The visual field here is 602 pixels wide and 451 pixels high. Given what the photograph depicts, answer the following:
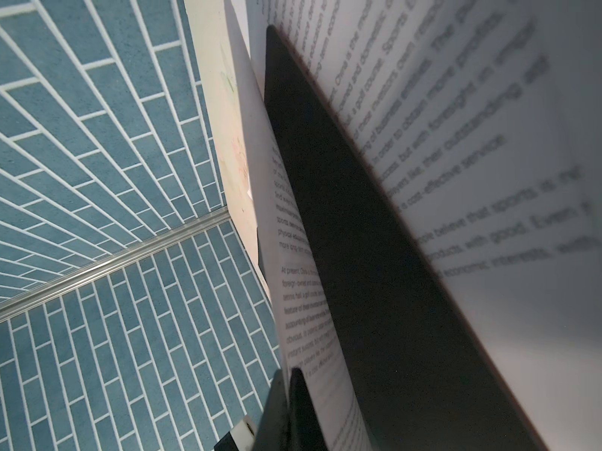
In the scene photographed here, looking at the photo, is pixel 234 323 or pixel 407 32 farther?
pixel 234 323

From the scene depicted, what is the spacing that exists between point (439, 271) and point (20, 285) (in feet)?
2.87

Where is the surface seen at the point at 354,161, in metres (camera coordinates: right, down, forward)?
(0.022, -0.024, 0.107)

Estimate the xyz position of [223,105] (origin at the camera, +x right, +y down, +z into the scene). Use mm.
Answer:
(-89, -126, 286)

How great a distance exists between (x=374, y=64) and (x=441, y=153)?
34 mm

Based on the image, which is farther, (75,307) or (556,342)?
(75,307)

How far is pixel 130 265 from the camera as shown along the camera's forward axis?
2.265 feet

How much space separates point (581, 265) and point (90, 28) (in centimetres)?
40.6

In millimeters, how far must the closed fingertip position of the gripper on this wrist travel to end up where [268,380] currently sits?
669

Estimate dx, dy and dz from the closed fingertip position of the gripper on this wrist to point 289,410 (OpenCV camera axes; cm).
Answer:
(0.3, -0.5, -2.2)

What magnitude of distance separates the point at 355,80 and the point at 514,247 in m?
0.07

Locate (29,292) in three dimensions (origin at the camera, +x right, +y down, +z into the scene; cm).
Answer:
(-70.3, 16.3, 60.4)

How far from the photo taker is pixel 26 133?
310 millimetres

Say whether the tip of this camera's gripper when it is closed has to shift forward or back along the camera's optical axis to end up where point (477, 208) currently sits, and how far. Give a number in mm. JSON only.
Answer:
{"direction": "back", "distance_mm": 21}

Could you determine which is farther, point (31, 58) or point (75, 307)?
point (75, 307)

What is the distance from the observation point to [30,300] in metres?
0.60

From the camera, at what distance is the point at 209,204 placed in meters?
0.72

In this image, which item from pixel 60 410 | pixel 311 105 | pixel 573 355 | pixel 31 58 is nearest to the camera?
pixel 573 355

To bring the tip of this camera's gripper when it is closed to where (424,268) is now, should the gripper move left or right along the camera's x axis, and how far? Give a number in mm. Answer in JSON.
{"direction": "right", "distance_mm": 52}

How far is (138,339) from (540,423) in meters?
0.79

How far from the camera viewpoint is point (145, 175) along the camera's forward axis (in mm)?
485

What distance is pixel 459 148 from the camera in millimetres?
70

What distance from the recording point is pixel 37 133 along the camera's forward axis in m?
0.32

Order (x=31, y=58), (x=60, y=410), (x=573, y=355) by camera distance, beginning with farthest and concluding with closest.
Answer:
1. (x=60, y=410)
2. (x=31, y=58)
3. (x=573, y=355)

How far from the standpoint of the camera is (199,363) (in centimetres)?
64.4

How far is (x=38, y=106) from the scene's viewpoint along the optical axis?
0.29 m

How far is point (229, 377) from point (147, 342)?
9.29 inches
